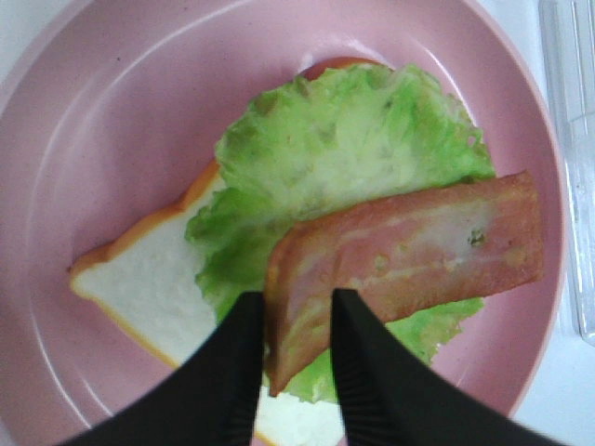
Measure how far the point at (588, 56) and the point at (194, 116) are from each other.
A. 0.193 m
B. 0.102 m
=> A. 0.193 m
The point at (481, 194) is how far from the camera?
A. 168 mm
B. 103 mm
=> A. 168 mm
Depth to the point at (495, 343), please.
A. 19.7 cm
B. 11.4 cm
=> A. 19.7 cm
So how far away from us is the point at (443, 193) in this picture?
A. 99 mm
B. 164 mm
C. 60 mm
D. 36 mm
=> B. 164 mm
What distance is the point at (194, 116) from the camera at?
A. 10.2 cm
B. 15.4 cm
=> B. 15.4 cm
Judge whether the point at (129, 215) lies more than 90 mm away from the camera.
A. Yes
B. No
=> A. Yes
